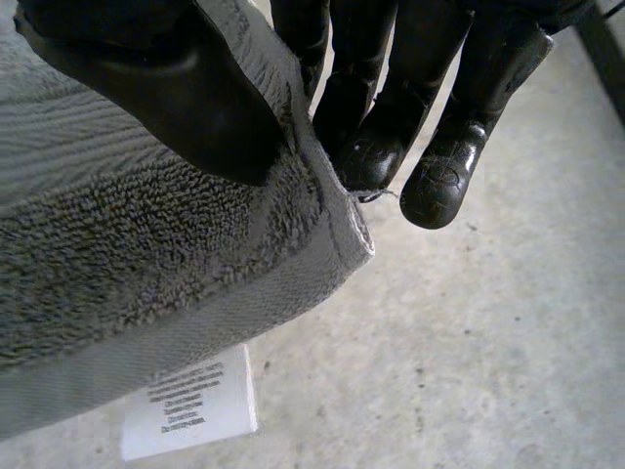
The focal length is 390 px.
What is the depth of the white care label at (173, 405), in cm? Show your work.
True size ≈ 16.5 cm
Edges: (124, 417), (252, 387)
Size in pixels = √((252 − 124)² + (417 − 387)²) = 131 px
Depth = focal length × true size / size in pixels = 390 × 16.5 / 131 = 49.1 cm
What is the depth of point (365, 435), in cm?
57.9
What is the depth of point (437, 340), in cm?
66.9
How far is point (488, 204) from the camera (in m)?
0.808
